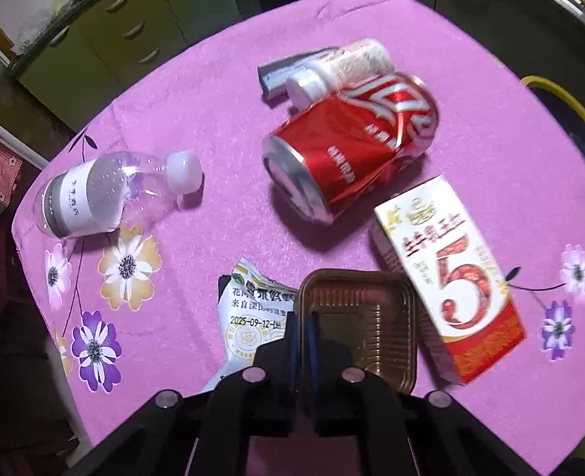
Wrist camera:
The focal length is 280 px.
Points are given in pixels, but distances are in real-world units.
Operator: how far apart pixel (456, 354) and pixel (485, 194)
A rough figure will do. Tell me briefly.
Robot: Estimated: 128 millimetres.
Operator: I'd like to know which is nearer the camera: pixel (456, 354) or pixel (485, 194). Tell me briefly.
Robot: Pixel (456, 354), I think.
Operator: i need the depth for pixel (229, 328)
A rough figure will do. Tell me briefly.
Robot: Looks like 131 millimetres.
Operator: Find the distance between pixel (107, 333) and the camera. A rough figure will do. Tell me briefly.
Robot: 185 millimetres.
